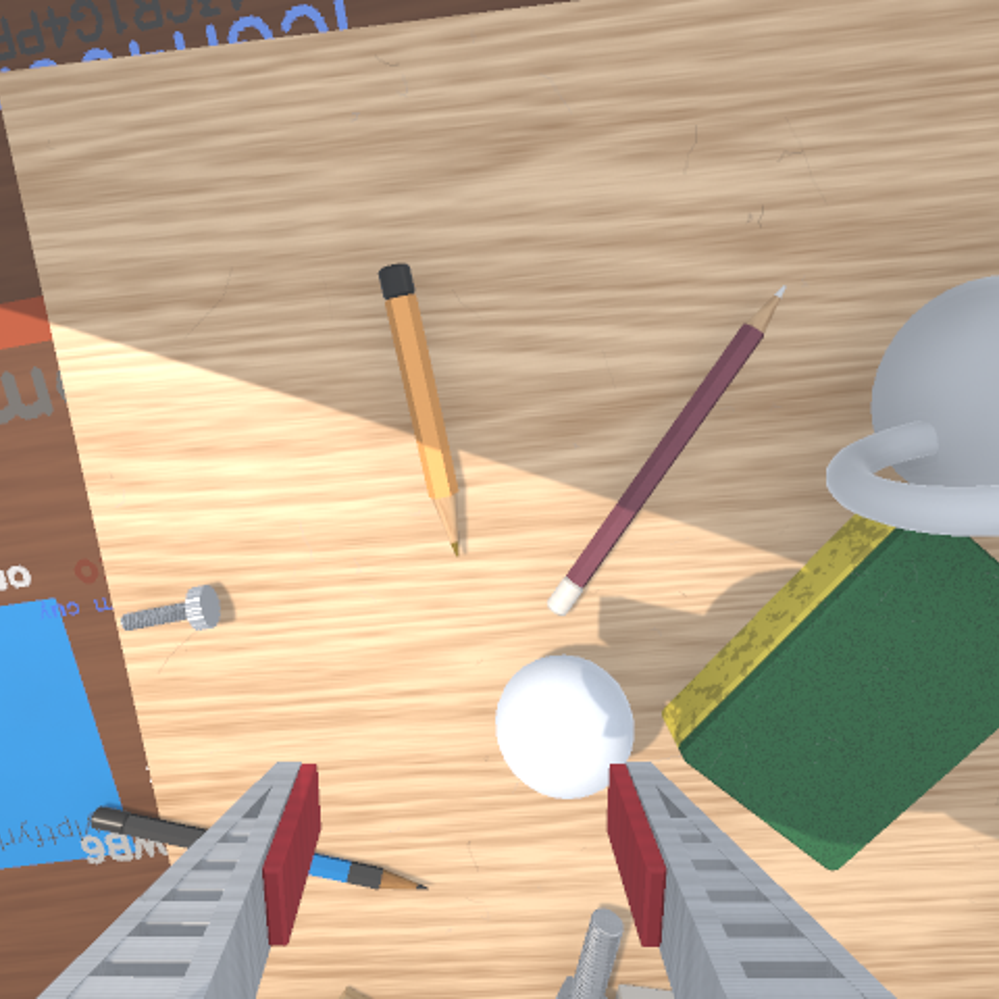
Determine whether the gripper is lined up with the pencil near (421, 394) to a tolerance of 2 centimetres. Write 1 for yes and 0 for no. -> 0
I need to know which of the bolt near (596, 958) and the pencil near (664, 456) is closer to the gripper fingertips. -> The pencil
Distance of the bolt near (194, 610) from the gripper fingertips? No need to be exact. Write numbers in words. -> Fourteen centimetres
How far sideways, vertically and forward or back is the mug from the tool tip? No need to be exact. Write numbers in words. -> Twelve centimetres right, five centimetres up, seven centimetres forward
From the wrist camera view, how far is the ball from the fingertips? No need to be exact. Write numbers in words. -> Ten centimetres
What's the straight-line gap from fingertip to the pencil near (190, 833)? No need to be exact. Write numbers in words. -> Nineteen centimetres
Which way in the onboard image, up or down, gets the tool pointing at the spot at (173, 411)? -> Up
